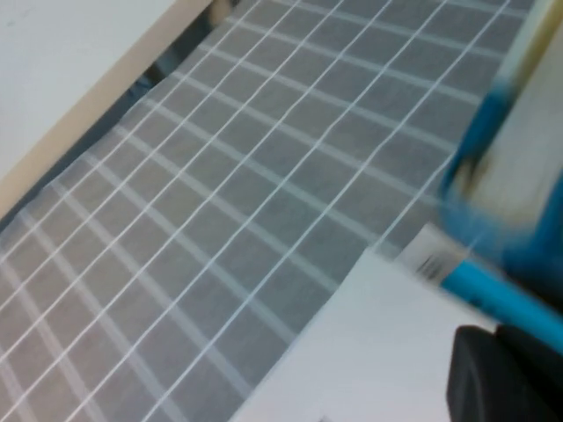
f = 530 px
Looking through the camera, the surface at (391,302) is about 22.1 centimeters away.
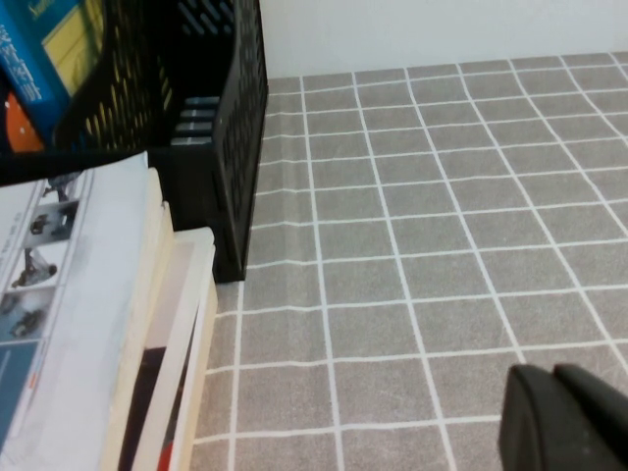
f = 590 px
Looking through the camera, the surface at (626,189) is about 44.1 centimeters away.
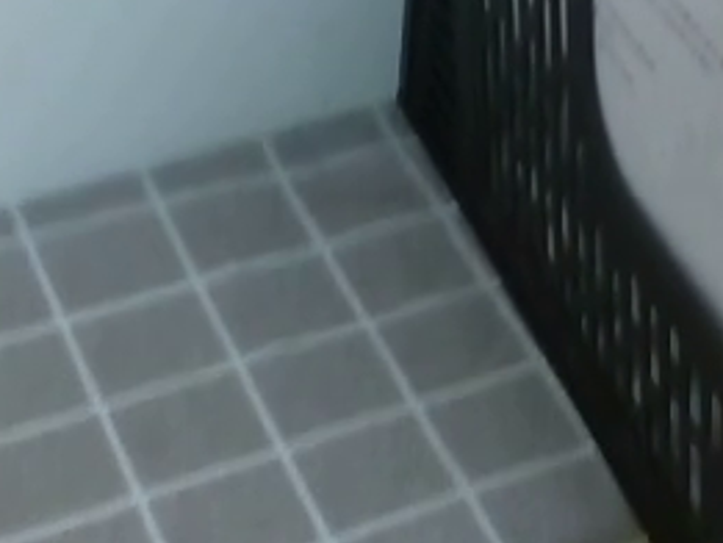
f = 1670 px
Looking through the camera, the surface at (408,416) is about 57.8 centimeters away.
